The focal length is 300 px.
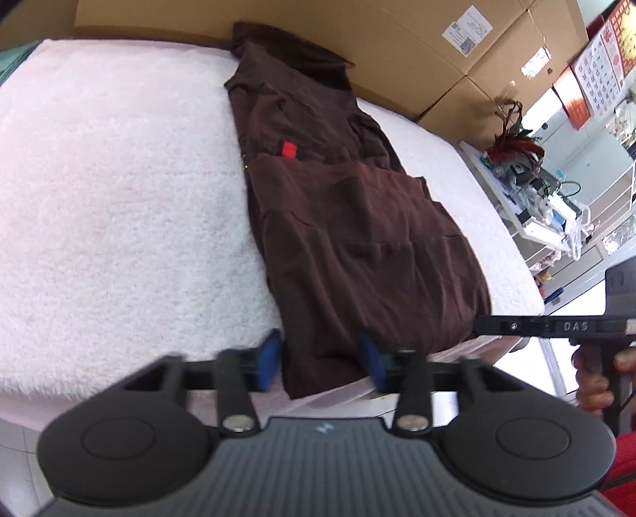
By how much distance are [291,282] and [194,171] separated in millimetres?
126

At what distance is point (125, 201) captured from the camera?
6.50 inches

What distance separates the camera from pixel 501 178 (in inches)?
25.15

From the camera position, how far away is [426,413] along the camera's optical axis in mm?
64

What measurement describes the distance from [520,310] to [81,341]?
1.546 ft

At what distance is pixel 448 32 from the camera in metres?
0.357

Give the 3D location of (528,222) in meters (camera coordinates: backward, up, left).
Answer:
(-0.557, 0.101, -0.452)

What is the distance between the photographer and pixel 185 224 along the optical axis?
18.2cm

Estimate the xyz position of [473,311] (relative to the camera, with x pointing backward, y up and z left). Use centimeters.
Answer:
(-24.2, -4.0, -13.0)

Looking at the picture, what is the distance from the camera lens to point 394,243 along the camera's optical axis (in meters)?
0.226

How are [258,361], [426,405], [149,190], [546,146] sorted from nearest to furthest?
1. [426,405]
2. [258,361]
3. [149,190]
4. [546,146]

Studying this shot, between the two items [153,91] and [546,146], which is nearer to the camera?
[153,91]

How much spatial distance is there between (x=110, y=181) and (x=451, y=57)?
555mm

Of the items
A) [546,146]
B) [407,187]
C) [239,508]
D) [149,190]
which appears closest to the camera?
[239,508]

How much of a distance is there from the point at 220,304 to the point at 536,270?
66.00 inches

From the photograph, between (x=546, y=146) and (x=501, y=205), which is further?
(x=546, y=146)

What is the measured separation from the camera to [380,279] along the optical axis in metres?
0.208

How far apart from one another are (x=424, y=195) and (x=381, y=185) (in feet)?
0.236

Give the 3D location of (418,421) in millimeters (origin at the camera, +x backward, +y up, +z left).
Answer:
(-61, -36, -21)

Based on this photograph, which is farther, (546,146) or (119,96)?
(546,146)

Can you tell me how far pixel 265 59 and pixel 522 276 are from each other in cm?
50.8

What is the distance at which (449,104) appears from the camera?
0.526 meters

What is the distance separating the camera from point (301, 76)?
36.5 cm
